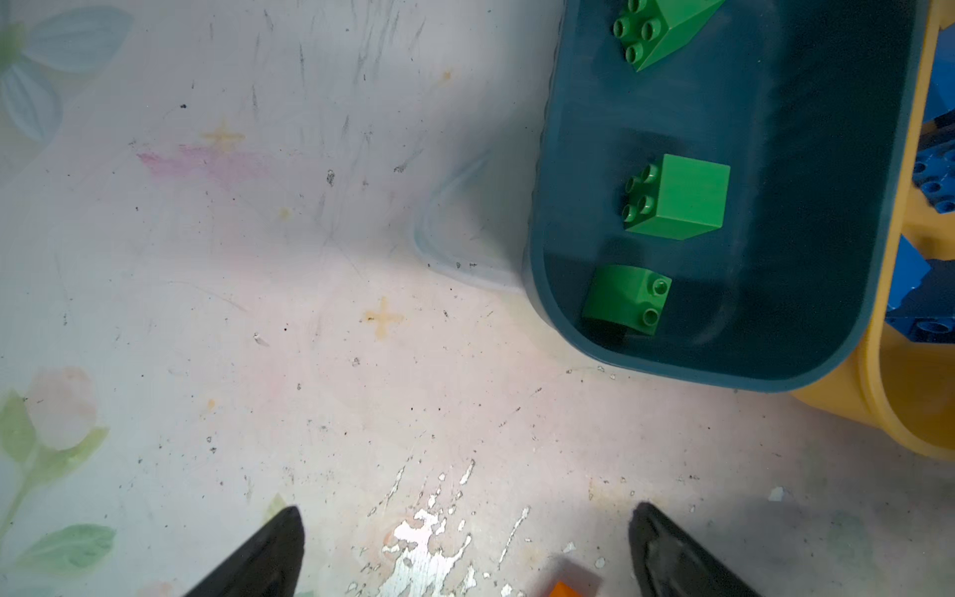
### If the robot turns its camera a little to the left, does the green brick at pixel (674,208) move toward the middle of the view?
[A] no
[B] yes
[A] no

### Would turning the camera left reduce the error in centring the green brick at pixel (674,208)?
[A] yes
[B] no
[B] no

